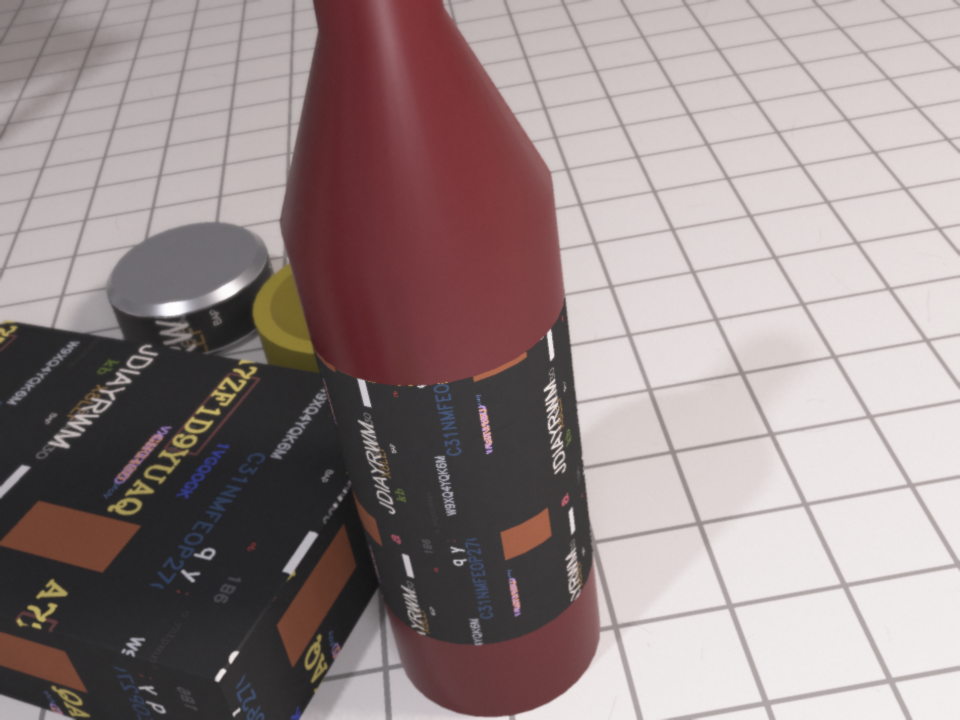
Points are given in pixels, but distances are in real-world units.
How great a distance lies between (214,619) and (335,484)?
68 mm

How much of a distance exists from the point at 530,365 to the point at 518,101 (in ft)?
1.614

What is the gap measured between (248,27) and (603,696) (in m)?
0.715

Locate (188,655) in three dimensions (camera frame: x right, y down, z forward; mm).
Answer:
(-93, 94, 371)

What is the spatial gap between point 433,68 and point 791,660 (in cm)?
24.6

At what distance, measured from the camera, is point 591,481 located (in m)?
0.489

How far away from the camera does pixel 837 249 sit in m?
0.597

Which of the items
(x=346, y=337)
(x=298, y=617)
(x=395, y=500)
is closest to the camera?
(x=346, y=337)

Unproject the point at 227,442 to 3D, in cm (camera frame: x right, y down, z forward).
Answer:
(-9.8, 3.2, 45.1)

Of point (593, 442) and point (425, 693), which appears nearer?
point (425, 693)

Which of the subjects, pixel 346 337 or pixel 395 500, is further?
pixel 395 500

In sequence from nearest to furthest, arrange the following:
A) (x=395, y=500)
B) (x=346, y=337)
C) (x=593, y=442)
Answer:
(x=346, y=337)
(x=395, y=500)
(x=593, y=442)

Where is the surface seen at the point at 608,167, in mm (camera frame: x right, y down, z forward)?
(77, -115, 695)

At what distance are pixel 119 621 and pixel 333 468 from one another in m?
0.092

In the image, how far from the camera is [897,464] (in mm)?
473

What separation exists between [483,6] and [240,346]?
44.2 cm

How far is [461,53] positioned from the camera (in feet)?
0.947

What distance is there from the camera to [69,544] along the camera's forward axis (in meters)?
0.418

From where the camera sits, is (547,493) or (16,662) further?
(16,662)

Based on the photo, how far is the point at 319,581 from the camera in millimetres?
412

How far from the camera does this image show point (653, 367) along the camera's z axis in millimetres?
542

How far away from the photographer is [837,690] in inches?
15.53

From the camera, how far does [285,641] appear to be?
1.300ft
